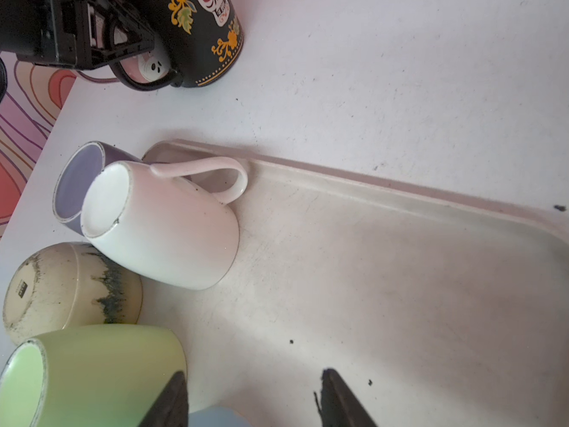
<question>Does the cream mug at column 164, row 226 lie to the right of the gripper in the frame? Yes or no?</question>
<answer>No</answer>
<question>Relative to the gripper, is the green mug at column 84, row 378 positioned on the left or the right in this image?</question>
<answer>Left</answer>
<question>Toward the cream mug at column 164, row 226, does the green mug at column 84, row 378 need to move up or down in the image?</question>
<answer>Up</answer>
